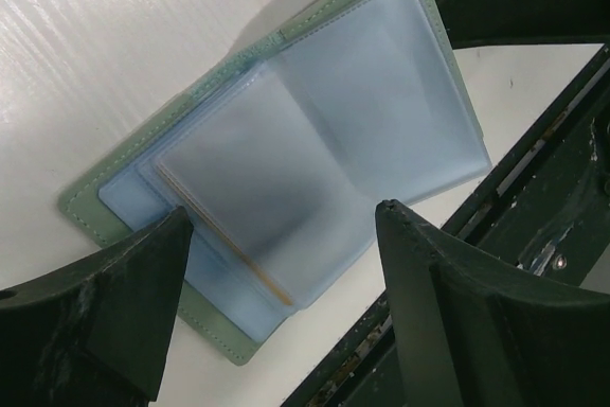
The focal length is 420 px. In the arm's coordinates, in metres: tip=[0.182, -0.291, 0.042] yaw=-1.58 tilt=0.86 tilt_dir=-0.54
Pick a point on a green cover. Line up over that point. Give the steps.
Green cover: pixel (81, 205)
Spot straight below the gripper: (265, 199)
Gap right in the image ≈ -0.065 m
Gap up in the image ≈ 0.004 m
Image right, in the arm's axes = (cos(yaw), sin(yaw)) = (cos(-1.58), sin(-1.58)) = (-0.009, -1.000)
Image up, in the arm's axes = (-sin(yaw), cos(yaw)) = (1.000, -0.009)
Move = gap right × image right + gap up × image up = -0.065 × (-0.009, -1.000) + 0.004 × (1.000, -0.009) = (0.005, 0.065) m
New position = tip + move = (0.182, -0.291) + (0.005, 0.065) = (0.187, -0.226) m
Distance to move = √(0.005² + 0.065²) = 0.065 m
Lined up already (within 0.02 m)? 0.065 ≥ 0.02, so no
